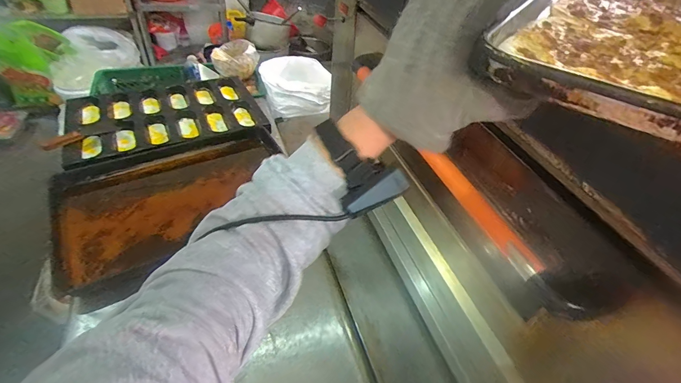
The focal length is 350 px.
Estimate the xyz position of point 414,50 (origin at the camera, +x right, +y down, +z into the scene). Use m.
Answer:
(0.065, -0.125, 0.310)

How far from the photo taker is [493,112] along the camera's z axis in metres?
0.324

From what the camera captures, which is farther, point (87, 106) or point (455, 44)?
point (87, 106)

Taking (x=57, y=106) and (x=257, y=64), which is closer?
(x=257, y=64)

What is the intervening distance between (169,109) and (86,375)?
121.9 centimetres

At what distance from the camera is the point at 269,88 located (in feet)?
4.690

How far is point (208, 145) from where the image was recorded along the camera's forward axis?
1.106 meters

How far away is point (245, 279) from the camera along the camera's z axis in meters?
0.305

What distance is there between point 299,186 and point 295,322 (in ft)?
1.609

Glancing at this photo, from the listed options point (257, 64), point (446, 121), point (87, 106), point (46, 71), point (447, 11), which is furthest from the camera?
point (46, 71)

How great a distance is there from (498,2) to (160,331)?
1.187 feet

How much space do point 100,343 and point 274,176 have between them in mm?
187

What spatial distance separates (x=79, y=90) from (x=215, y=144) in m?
1.328

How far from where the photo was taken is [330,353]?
0.708 m

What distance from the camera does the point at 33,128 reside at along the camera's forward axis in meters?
1.907

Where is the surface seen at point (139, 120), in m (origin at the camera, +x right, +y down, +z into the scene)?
(-0.663, -0.235, 1.161)

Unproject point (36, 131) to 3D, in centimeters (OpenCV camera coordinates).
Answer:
(-163.4, -32.5, 189.1)

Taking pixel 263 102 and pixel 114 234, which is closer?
pixel 114 234

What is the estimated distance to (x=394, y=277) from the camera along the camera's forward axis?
883mm

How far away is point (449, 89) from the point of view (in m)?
0.311

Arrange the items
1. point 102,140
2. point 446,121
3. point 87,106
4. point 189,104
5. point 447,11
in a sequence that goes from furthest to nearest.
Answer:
point 189,104 > point 87,106 > point 102,140 > point 446,121 > point 447,11

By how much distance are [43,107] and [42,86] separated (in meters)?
0.156

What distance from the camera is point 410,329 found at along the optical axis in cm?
79.6
